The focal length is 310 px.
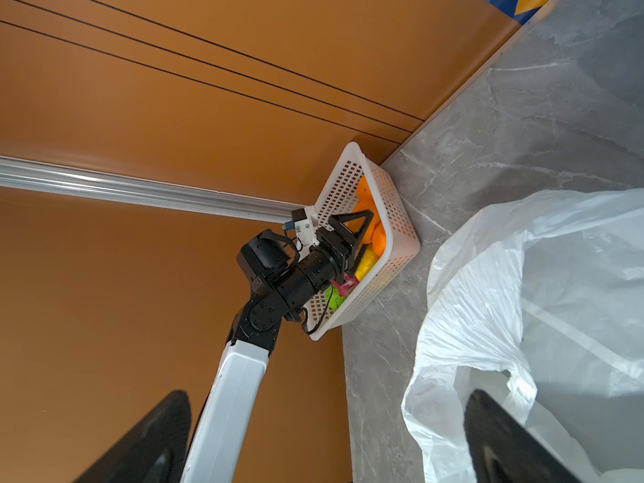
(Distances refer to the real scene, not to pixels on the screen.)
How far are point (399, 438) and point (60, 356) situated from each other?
641mm

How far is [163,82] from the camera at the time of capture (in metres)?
0.491

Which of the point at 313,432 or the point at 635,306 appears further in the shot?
the point at 313,432

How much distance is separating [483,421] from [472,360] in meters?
0.132

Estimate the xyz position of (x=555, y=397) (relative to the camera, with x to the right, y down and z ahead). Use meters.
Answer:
(0.259, 0.161, 0.345)

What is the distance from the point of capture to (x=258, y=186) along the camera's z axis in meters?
0.781

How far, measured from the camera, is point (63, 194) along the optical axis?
0.673 m

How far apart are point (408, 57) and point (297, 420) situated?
2.389 feet

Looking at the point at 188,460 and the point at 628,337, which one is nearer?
the point at 628,337

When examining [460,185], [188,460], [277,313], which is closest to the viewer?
[188,460]

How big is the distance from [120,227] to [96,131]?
207 mm

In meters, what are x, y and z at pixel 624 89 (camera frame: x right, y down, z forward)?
(0.312, -0.147, 0.309)

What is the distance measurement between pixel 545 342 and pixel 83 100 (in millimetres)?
749

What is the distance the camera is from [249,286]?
785mm

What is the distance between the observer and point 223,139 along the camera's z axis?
2.027 feet

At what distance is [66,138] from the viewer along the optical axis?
58.7cm

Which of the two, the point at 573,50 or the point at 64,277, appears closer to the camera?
the point at 573,50

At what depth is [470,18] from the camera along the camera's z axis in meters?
0.423

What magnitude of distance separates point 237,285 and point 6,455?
454 millimetres

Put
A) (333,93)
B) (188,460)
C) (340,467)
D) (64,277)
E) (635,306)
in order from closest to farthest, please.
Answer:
(635,306)
(188,460)
(333,93)
(64,277)
(340,467)

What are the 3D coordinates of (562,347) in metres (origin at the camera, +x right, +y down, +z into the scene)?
(0.267, 0.109, 0.342)

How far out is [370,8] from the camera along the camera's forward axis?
0.403m

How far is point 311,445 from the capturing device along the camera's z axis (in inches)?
28.32
